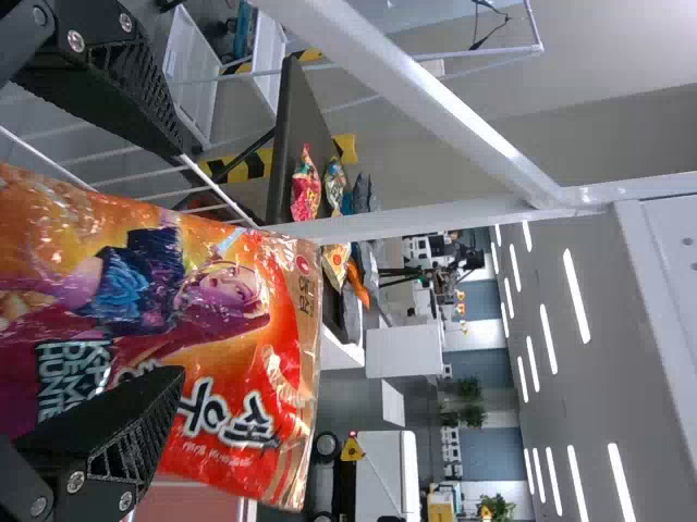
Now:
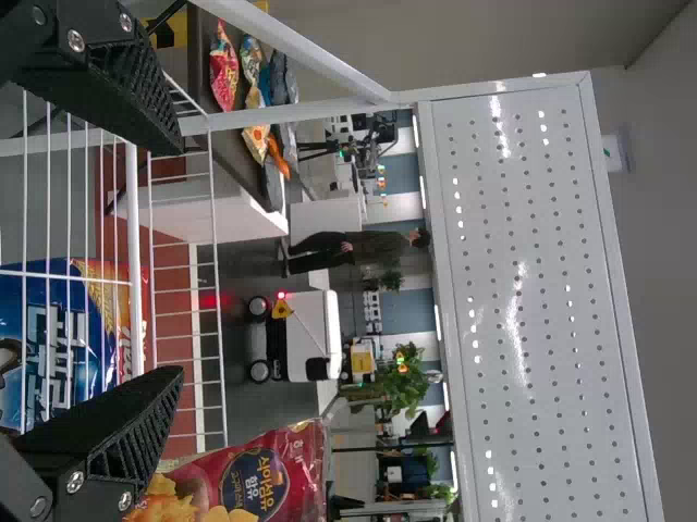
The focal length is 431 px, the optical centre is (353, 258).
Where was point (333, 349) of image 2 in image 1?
[410, 507]
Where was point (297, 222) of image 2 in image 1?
[373, 350]
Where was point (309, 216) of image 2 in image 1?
[386, 344]
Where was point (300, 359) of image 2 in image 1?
[370, 515]
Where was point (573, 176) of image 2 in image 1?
out of view
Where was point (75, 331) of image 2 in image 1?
out of view
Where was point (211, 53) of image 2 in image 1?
[294, 176]
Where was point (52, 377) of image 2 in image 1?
out of view
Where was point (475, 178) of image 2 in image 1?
out of view
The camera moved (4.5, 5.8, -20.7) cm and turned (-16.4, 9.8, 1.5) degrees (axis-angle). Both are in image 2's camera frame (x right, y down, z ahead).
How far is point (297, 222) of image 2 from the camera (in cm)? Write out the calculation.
Same point in image 1: (373, 350)
Lens distortion: small
Corrected for the turn = (373, 350) rotated by (16.4, -9.8, -1.5) degrees = (300, 226)
Disparity in y = 226 - 222 = 4 px, too small to triangulate
Depth: about 540.8 cm
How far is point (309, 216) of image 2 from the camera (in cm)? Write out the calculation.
Same point in image 1: (386, 344)
Lens distortion: small
Corrected for the turn = (386, 344) rotated by (16.4, -9.8, -1.5) degrees = (312, 219)
Disparity in x = 312 - 309 = 3 px, too small to triangulate
Depth: about 542.8 cm
